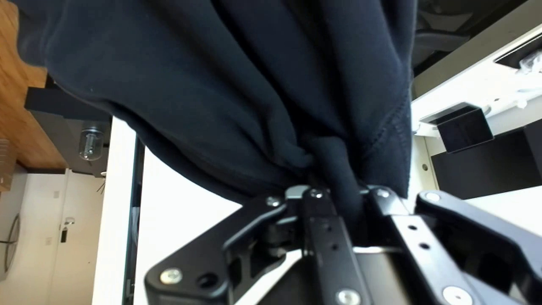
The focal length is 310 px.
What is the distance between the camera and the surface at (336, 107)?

about 5.3 inches

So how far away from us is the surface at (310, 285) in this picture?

about 3.3 inches

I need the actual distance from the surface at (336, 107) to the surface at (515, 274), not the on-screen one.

about 3.3 inches

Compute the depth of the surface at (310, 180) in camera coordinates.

about 5.8 inches

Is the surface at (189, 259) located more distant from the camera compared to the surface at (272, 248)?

nope

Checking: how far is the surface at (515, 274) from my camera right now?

about 3.7 inches

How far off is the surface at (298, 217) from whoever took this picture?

about 4.8 inches

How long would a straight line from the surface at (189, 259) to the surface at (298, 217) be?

about 1.9 inches

